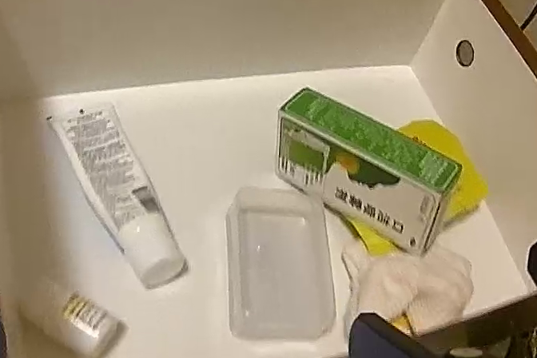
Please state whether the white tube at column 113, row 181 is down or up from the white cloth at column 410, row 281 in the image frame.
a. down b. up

b

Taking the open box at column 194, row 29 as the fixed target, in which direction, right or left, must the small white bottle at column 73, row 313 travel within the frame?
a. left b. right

b

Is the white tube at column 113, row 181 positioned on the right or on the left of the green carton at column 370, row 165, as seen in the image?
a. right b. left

b

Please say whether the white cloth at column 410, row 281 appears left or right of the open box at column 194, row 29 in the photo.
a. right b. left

a

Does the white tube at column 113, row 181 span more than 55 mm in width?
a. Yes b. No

b

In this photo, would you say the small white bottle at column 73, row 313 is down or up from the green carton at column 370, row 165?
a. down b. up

a

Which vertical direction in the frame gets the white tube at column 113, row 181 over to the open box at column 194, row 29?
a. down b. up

b

